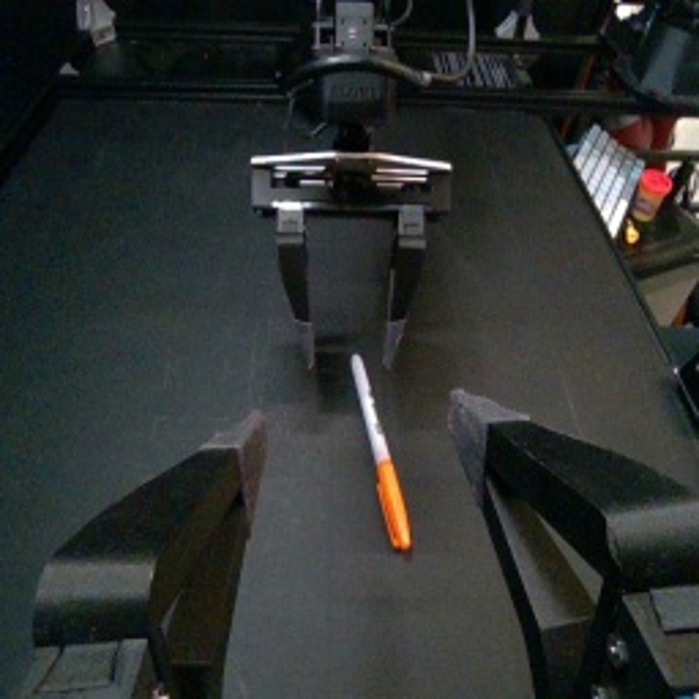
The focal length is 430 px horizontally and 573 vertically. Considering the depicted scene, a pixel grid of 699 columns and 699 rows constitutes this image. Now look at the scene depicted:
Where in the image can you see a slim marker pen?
[378,457]

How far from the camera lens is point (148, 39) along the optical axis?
0.81 m
